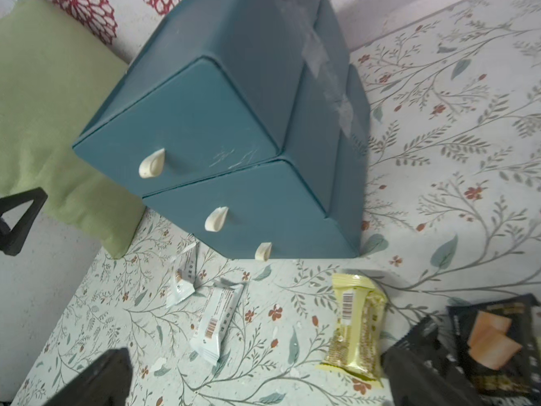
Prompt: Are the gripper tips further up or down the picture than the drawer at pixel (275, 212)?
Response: down

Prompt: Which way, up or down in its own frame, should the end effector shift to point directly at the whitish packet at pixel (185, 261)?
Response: down

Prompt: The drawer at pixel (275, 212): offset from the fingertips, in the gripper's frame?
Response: right by 1.4 cm, then down by 2.1 cm, then forward by 15.2 cm

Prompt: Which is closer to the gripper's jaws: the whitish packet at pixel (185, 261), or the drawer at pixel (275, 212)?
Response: the drawer

